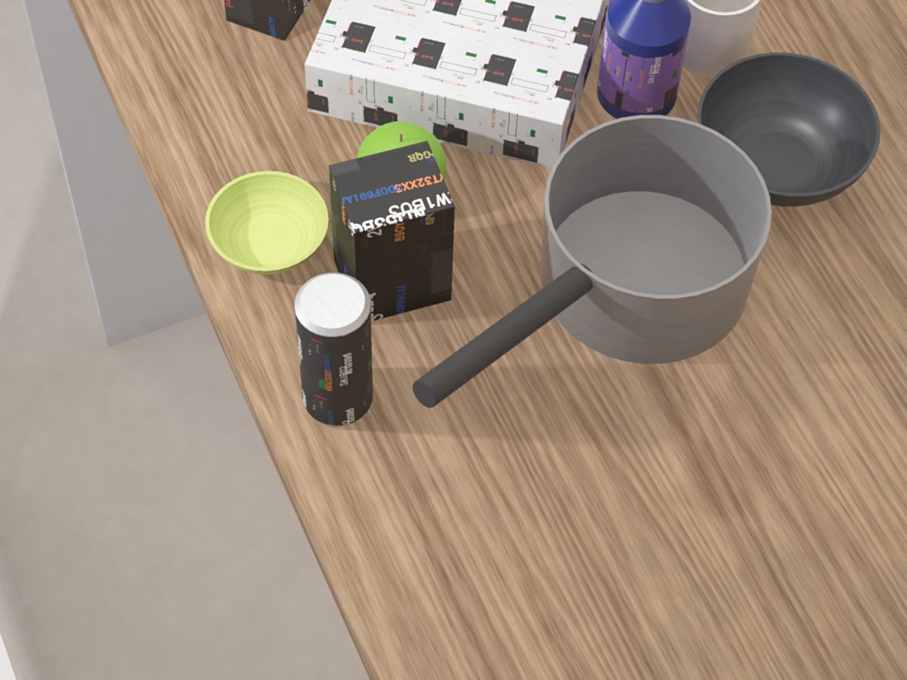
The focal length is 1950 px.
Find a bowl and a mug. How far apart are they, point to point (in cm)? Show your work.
Bowl: pixel (267, 222), depth ~ 155.2 cm
Mug: pixel (719, 34), depth ~ 160.3 cm
Offset in the image plane ~ 40.0 cm
Depth offset = 160.3 - 155.2 = 5.1 cm
Straight-line distance = sqrt(offset in the image plane**2 + depth offset**2) = sqrt(40.0**2 + 5.1**2) = 40.3 cm
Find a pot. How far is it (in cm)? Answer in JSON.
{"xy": [638, 238], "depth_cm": 155.2}
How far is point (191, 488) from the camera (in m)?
2.444
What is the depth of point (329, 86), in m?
1.582
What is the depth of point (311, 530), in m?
1.413
